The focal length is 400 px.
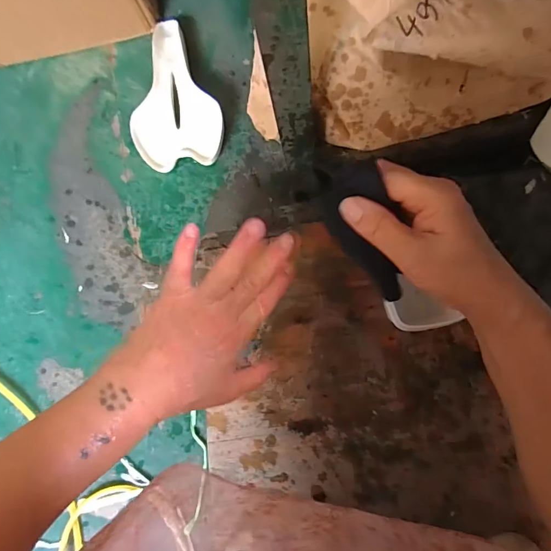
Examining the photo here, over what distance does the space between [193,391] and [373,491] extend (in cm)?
35.5

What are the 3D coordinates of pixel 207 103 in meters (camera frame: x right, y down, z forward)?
(-0.111, -0.287, 0.715)

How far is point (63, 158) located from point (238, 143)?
323 mm

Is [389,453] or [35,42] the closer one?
[389,453]

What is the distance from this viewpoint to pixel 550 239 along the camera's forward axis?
1.802ft

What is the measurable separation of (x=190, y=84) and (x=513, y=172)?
53.7 centimetres

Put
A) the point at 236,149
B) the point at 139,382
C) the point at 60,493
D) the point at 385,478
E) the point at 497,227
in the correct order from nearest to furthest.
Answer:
the point at 60,493 → the point at 139,382 → the point at 385,478 → the point at 497,227 → the point at 236,149

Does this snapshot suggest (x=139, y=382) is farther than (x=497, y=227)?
No

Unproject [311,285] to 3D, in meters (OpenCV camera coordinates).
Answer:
(0.055, 0.019, 0.571)

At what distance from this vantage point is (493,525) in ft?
1.58

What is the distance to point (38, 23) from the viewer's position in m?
0.73

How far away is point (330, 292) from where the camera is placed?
1.854 ft

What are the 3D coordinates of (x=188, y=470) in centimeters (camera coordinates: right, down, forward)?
(-8.9, 20.5, 40.2)

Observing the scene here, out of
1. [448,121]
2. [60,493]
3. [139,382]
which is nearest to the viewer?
[60,493]

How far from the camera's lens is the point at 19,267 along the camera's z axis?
756 mm

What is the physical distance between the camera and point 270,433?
539mm

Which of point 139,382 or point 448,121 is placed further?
point 448,121

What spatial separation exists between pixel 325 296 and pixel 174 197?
346 millimetres

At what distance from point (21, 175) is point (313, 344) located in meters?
0.63

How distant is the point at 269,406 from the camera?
547 millimetres

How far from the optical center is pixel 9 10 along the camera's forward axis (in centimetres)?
69.7

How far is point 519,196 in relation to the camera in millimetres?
549

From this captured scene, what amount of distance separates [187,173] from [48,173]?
0.853 ft
